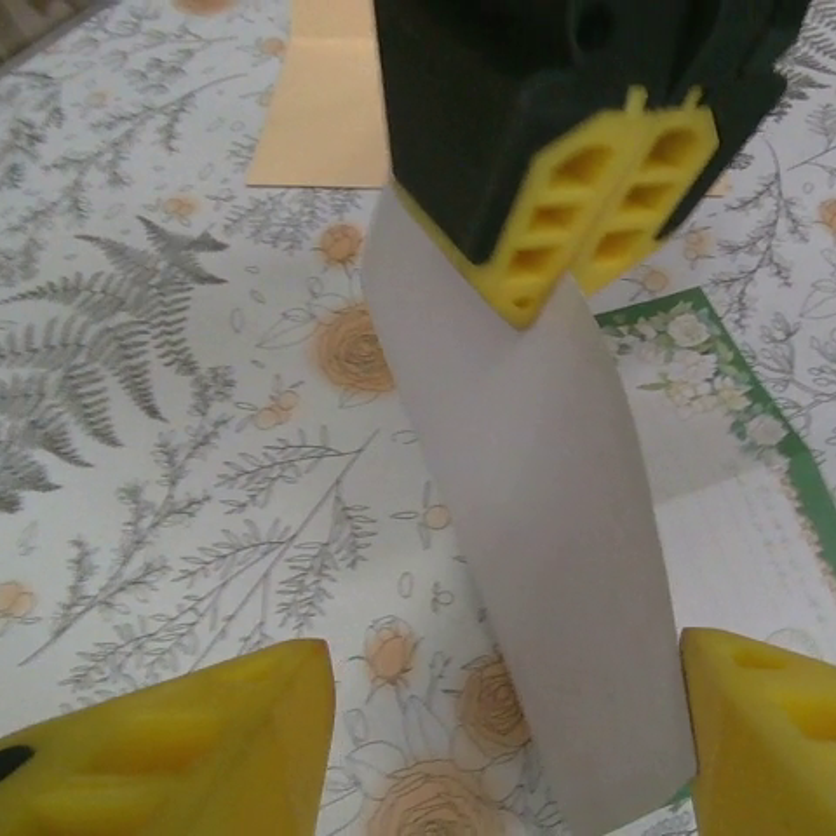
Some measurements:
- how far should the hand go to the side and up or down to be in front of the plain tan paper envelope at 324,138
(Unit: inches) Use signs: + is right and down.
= (-3.2, -2.0)
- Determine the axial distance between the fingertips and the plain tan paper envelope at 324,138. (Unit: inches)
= 11.2
